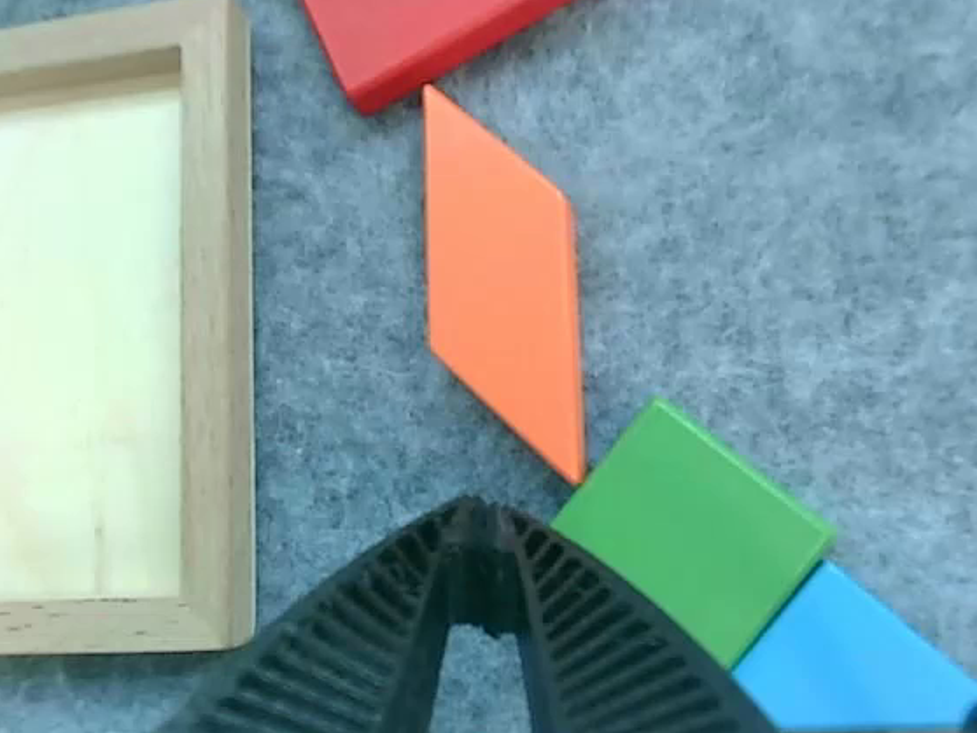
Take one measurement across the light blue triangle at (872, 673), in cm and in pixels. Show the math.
Physical size ≈ 1.9 cm
Opposite edges: (825, 730), (909, 629)
Size in pixels = √((909 − 825)² + (730 − 629)²) = 131 px
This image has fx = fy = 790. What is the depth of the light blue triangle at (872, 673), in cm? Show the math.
Distance = focal length × physical size ÷ size in pixels = 790 × 1.9 ÷ 131 = 11.5 cm
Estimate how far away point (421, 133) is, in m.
0.15
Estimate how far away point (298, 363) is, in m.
0.15
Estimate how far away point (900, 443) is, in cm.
13.0
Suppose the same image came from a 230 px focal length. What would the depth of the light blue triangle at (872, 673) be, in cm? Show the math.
Distance = focal length × physical size ÷ size in pixels = 230 × 1.9 ÷ 131 = 3.3 cm
